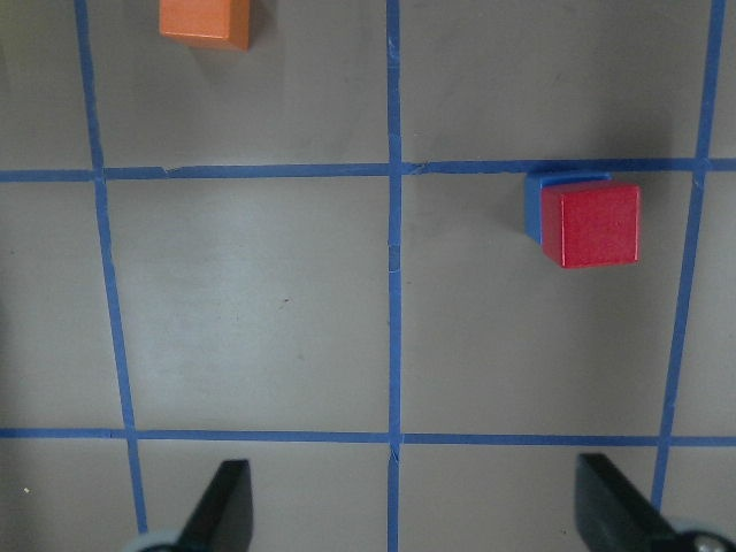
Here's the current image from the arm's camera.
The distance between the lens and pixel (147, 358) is 474 millimeters.
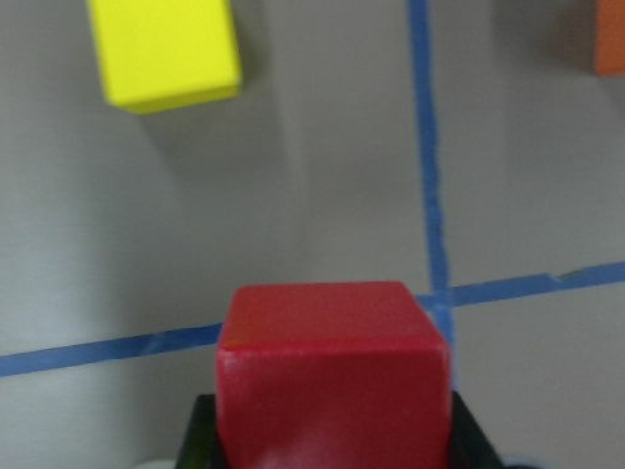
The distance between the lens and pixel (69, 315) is 266 millimeters.
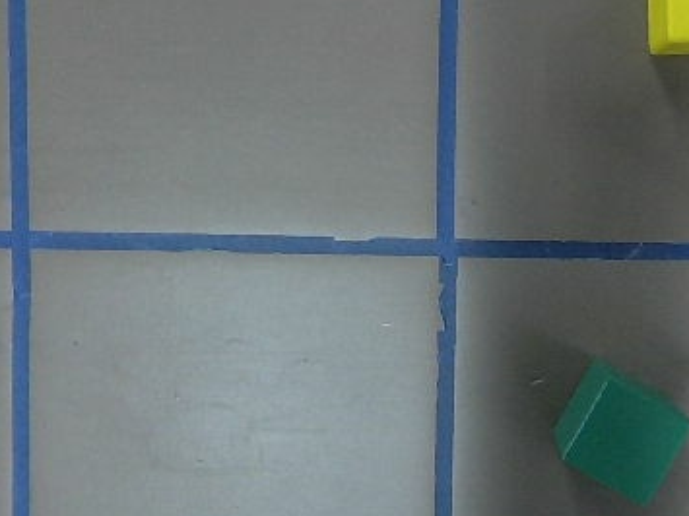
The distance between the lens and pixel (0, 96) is 519 millimeters.
